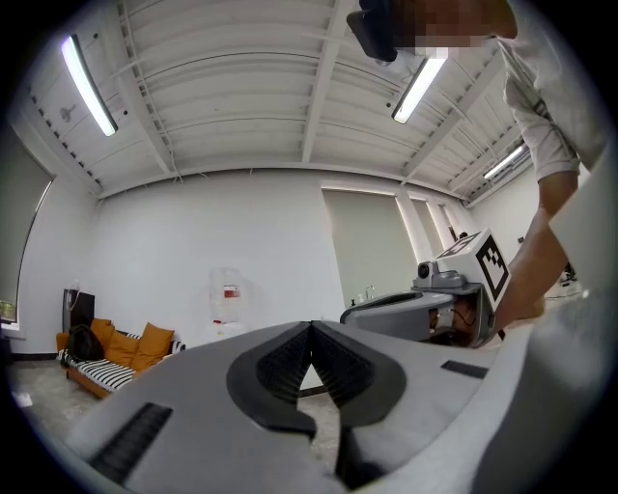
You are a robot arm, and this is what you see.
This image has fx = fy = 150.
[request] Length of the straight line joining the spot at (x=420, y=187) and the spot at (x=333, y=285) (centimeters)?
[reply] About 307.1 cm, straight-line.
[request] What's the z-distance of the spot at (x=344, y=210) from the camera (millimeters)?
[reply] Somewhere near 2090 mm.
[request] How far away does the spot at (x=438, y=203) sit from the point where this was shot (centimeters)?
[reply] Maybe 288.5 cm.
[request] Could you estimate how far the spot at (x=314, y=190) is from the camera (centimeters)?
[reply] 198.3 cm from the camera.
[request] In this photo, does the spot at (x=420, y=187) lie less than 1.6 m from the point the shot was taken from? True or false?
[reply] false
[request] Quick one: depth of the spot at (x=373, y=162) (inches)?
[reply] Close to 86.2 in.
